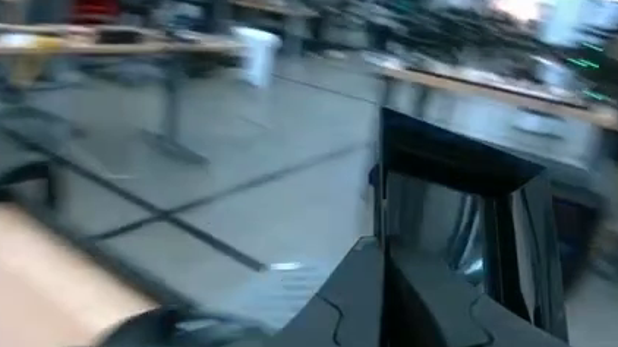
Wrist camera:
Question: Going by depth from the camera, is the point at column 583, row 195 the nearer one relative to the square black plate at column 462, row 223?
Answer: No.

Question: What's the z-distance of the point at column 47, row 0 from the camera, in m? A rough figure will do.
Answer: 2.9

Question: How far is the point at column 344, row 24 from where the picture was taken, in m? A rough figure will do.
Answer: 6.0

